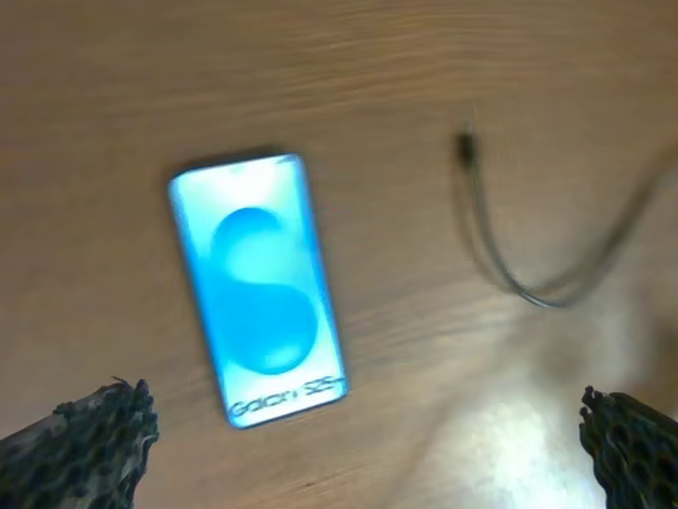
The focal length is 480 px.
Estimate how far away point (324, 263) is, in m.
0.306
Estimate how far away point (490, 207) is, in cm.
33.7
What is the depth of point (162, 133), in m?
0.276
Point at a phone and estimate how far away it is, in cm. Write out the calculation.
Position in the image: (240, 204)
Edge pixels: (232, 161), (284, 414)
Span in the image = √((284 - 232)² + (414 - 161)²) = 258 px
Real span ≈ 15.7 cm
Depth = focal length × real span / span in the image = 480 × 15.7 / 258 = 29.2 cm
